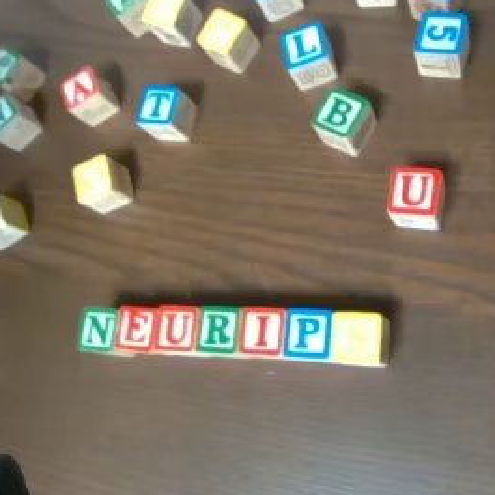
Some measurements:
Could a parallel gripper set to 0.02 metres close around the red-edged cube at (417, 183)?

No

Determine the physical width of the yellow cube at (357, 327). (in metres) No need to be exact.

About 0.03 metres

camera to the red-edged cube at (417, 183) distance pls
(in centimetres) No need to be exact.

About 37 centimetres

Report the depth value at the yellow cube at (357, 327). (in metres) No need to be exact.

About 0.36 metres

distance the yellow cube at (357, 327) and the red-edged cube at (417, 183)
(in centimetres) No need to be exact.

About 10 centimetres

